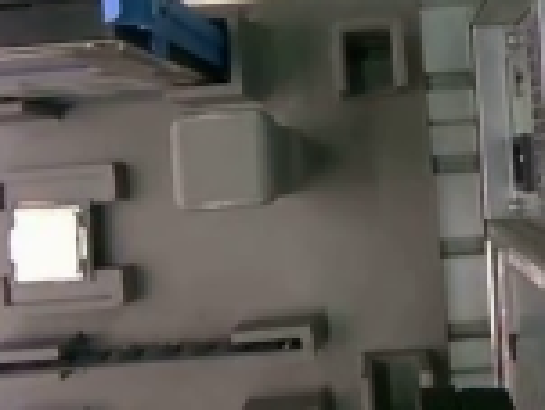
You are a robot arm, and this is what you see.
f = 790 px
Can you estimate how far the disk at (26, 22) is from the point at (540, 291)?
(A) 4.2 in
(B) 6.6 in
B
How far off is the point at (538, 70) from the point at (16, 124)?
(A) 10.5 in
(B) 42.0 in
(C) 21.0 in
A
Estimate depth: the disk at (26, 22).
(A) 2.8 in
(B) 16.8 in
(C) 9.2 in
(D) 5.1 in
C
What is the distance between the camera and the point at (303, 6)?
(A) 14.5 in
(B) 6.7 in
A
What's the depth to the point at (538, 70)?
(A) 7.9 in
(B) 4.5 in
A
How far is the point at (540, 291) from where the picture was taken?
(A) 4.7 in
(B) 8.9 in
B
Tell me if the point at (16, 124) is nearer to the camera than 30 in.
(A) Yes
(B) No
A
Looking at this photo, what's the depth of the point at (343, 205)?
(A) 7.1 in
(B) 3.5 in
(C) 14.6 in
C
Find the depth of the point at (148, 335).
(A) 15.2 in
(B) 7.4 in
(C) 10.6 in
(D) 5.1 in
A
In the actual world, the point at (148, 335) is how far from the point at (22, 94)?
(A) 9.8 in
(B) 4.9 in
B
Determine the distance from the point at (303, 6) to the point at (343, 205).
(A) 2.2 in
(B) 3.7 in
B
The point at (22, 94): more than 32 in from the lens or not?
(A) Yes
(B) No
B
